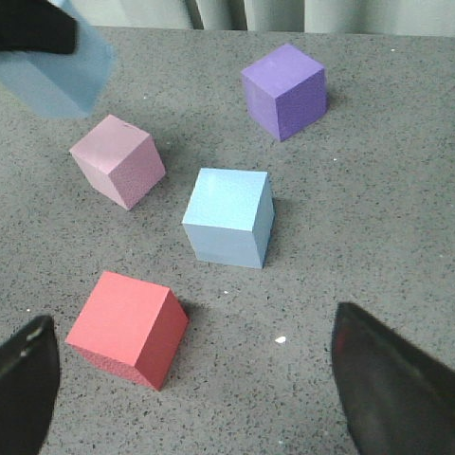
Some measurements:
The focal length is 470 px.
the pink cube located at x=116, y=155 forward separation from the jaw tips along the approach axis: 339 mm
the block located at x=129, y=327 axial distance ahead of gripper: 187 mm
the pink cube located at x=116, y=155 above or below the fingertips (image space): above
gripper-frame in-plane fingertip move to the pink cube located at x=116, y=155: 77 mm left, then 31 mm down
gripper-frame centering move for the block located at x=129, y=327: 48 mm left, then 121 mm down
